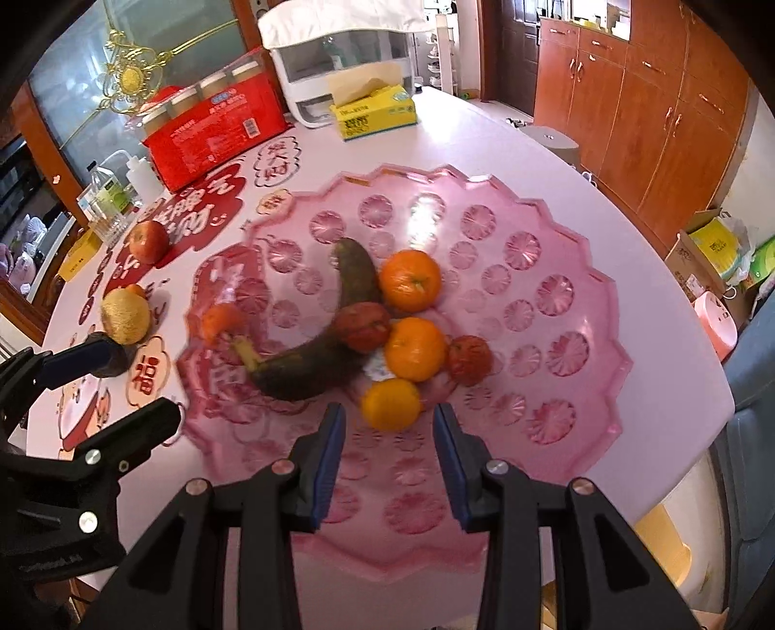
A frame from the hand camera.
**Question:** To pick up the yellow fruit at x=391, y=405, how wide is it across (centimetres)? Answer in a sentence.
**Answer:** The yellow fruit at x=391, y=405 is approximately 3.5 cm in width.

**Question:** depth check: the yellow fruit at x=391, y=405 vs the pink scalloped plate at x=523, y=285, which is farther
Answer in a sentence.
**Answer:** Between the yellow fruit at x=391, y=405 and the pink scalloped plate at x=523, y=285, the object deeper in the scene is the pink scalloped plate.

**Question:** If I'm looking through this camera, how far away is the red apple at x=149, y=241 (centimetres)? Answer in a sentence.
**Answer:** The distance between the lens and the red apple at x=149, y=241 is 30.2 cm.

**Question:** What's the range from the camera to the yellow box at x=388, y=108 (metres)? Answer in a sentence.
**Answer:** Measured from the camera, the yellow box at x=388, y=108 is 0.374 m away.

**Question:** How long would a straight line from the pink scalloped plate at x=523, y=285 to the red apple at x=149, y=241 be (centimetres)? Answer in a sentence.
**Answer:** The direct distance between the pink scalloped plate at x=523, y=285 and the red apple at x=149, y=241 works out to 45.7 cm.

